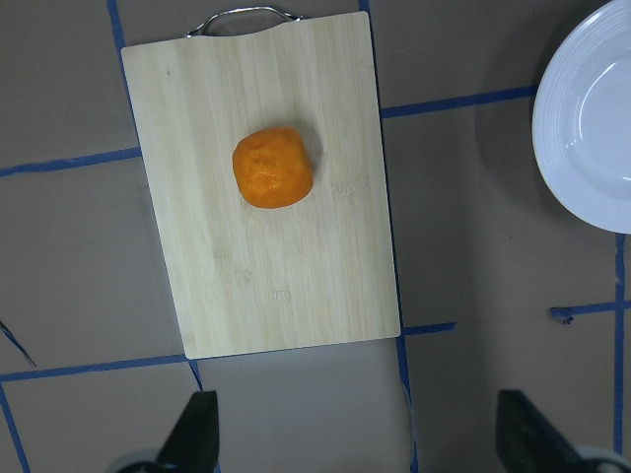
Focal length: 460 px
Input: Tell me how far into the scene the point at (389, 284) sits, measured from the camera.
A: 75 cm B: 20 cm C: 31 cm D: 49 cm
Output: D: 49 cm
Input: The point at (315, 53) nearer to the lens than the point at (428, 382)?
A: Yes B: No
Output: A: Yes
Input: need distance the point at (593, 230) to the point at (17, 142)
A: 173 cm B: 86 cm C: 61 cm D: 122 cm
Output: C: 61 cm
